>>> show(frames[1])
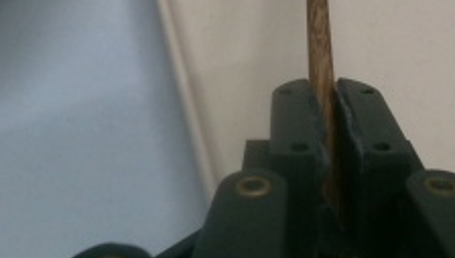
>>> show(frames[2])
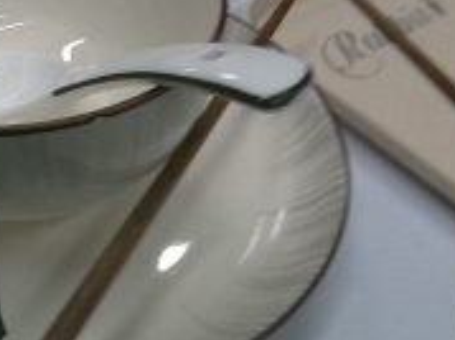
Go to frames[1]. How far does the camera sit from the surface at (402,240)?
0.074 m
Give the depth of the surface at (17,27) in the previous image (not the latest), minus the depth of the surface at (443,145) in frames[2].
-0.107 m
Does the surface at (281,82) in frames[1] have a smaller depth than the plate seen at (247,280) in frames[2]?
Yes
